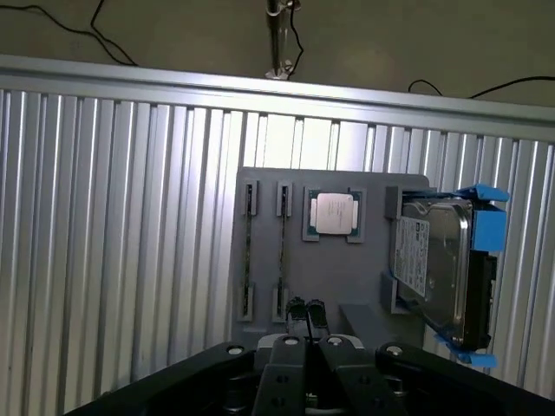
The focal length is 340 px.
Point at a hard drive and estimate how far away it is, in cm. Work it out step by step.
Position in the image: (446, 276)
Edge pixels: (436, 331), (449, 198)
Apparent size = √((449 − 436)² + (331 − 198)²) = 134 px
Real size ≈ 9.9 cm
Depth = focal length × real size ÷ apparent size = 340 × 9.9 ÷ 134 = 25.1 cm
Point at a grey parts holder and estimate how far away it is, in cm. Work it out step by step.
Position in the image: (334, 270)
Edge pixels: (232, 255), (388, 261)
Apparent size = √((388 − 232)² + (261 − 255)²) = 156 px
Real size ≈ 16.8 cm
Depth = focal length × real size ÷ apparent size = 340 × 16.8 ÷ 156 = 36.6 cm
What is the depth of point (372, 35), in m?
1.178
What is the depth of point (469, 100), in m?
0.368
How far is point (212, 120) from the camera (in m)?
0.370
